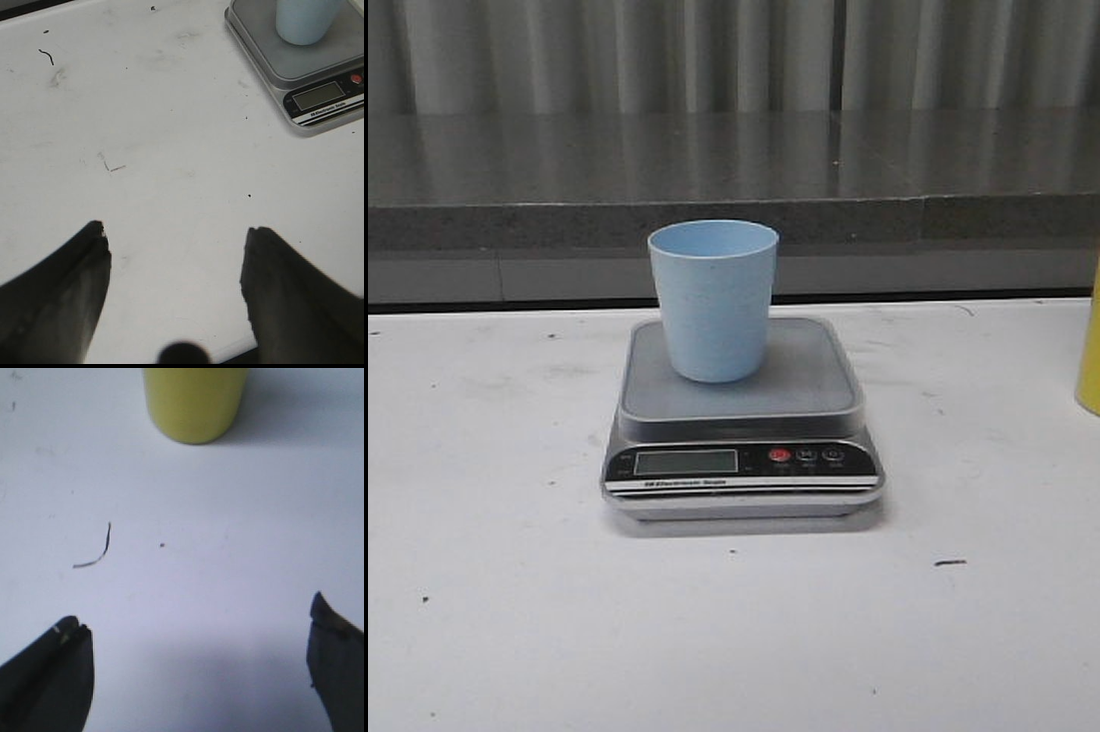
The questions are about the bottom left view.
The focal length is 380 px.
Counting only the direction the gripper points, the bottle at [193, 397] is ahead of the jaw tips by 5.1 inches.
